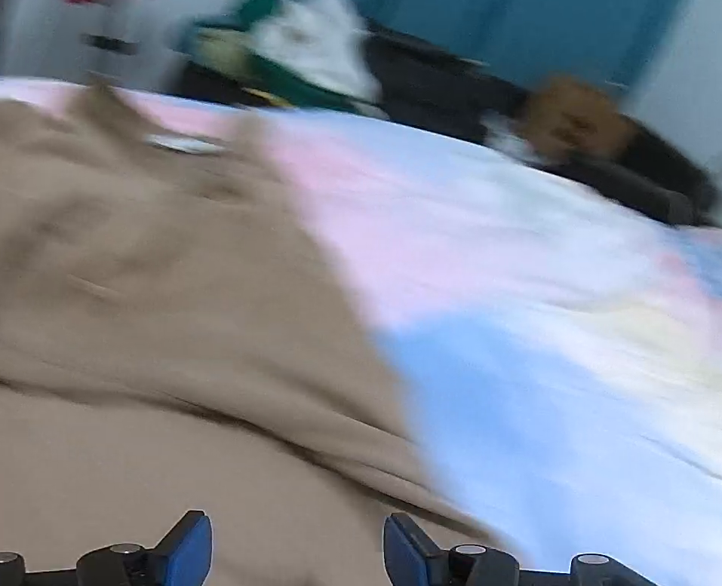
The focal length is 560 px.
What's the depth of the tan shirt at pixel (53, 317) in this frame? I'd say 0.248 metres.
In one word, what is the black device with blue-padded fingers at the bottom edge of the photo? Gripper
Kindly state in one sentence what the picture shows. The picture shows a slightly blurred view, from above a robotic gripper, of a piece of clothing laid out on a multicoloured pastel surface.
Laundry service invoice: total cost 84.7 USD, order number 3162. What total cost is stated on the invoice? 84.7 USD
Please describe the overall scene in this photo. A brown garment lies spread over a surface covered in soft patches of pink, blue, white and pale yellow. Two dark gripper fingers with blue inner faces are visible along the bottom edge. Behind the surface are blurred dark, green, white and brown items in front of a teal backdrop.
